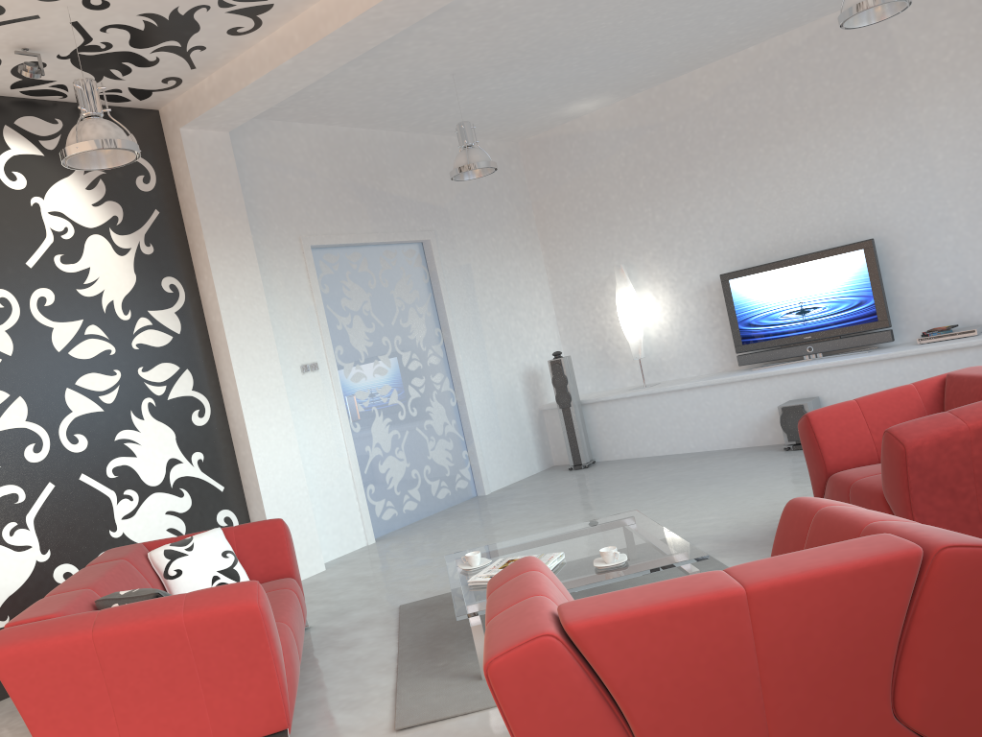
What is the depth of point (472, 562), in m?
4.209
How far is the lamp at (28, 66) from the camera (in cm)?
469.8
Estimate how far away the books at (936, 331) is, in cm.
684.4
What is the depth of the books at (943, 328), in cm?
680.8
